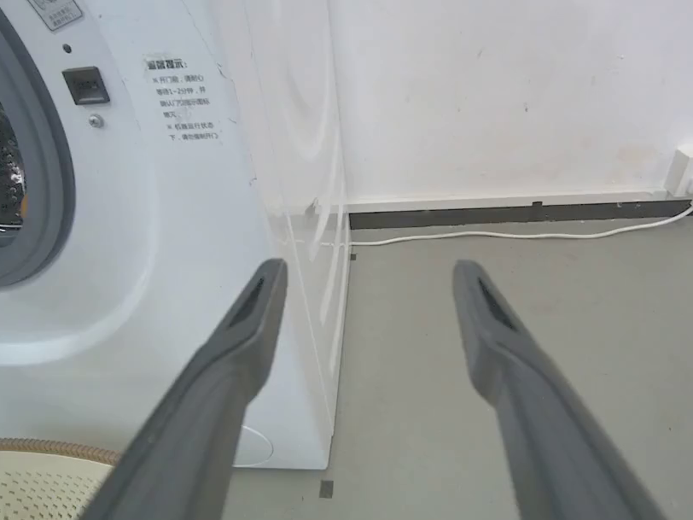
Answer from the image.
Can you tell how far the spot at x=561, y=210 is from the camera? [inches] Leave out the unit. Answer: 33.1
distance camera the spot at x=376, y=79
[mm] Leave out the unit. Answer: 722
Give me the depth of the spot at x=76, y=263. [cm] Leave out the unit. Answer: 34.9
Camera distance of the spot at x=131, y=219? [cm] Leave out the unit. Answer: 31.3
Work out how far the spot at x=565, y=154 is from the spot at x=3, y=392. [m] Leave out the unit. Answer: 0.920
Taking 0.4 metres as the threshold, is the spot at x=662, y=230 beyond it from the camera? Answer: yes
